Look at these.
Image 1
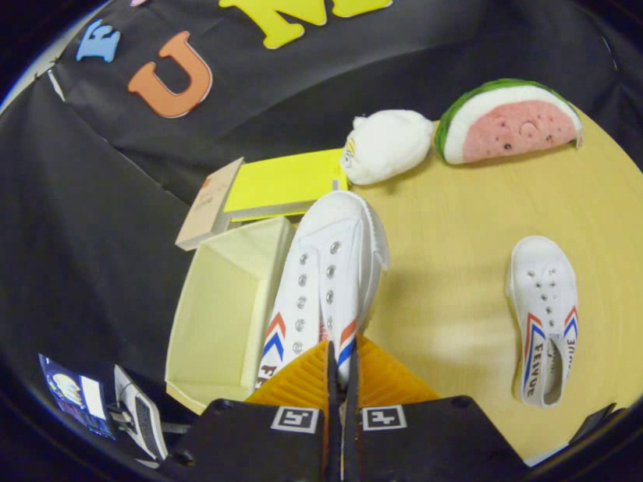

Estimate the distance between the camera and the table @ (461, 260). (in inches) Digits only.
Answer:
12.3
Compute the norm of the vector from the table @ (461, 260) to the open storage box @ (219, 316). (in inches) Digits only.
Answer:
15.7
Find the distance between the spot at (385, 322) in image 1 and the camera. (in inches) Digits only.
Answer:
12.6
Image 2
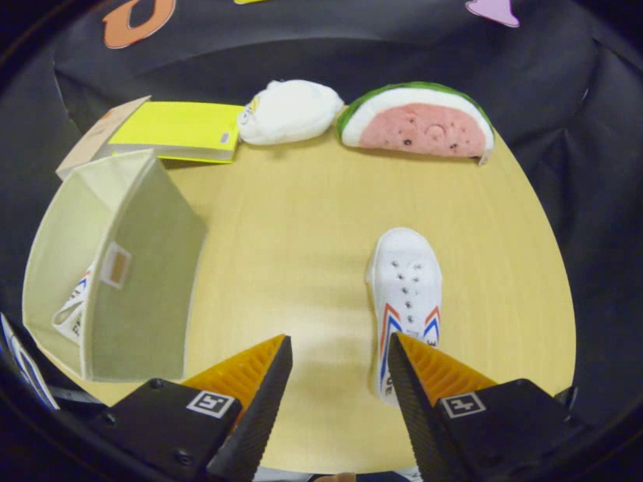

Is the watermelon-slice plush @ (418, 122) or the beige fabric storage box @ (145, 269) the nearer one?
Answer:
beige fabric storage box
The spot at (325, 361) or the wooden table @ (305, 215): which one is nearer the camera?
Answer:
spot at (325, 361)
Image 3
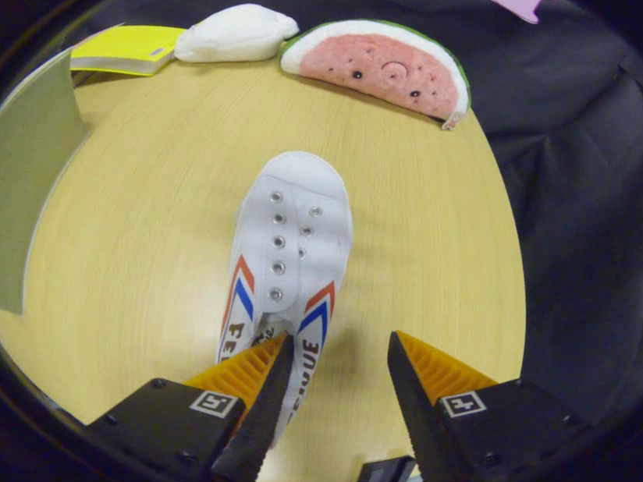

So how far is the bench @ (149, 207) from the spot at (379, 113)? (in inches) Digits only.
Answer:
12.6
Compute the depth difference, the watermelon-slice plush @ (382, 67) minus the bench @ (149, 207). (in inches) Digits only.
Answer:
2.6
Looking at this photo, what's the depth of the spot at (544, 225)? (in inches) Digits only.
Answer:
16.5
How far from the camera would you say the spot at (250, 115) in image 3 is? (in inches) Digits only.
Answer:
10.0
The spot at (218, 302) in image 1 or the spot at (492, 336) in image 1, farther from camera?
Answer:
spot at (218, 302) in image 1
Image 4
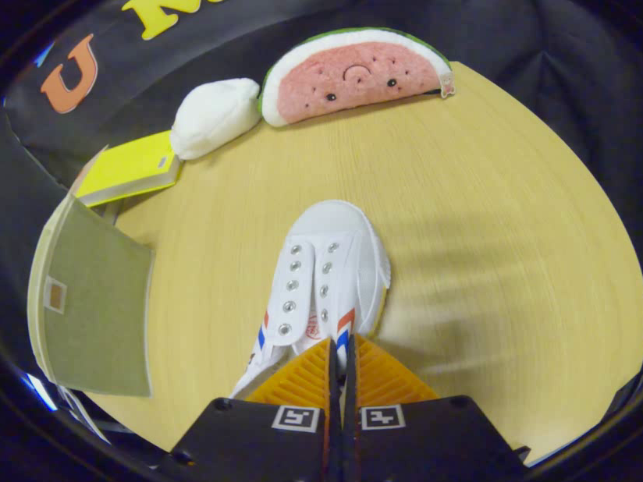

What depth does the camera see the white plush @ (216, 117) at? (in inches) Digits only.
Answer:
12.9
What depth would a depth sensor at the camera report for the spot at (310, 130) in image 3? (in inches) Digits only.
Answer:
10.4
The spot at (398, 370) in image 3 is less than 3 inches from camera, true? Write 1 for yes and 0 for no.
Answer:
0
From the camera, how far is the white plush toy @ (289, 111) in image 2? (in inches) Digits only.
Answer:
14.7
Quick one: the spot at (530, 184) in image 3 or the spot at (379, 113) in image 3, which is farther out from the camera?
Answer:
spot at (530, 184) in image 3
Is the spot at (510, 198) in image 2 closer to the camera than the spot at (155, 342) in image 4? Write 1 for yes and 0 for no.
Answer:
0
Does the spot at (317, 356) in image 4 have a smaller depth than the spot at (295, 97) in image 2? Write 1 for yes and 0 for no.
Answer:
1
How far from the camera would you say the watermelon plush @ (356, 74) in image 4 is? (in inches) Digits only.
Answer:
10.3
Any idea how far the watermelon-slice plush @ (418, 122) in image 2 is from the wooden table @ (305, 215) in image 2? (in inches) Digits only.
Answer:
10.1
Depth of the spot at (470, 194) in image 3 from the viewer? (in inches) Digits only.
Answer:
11.7
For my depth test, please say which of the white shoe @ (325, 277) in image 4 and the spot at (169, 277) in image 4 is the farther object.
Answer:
spot at (169, 277) in image 4
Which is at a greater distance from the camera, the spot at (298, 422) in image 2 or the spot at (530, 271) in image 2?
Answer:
spot at (530, 271) in image 2
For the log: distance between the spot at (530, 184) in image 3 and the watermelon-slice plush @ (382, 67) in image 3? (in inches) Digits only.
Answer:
22.7
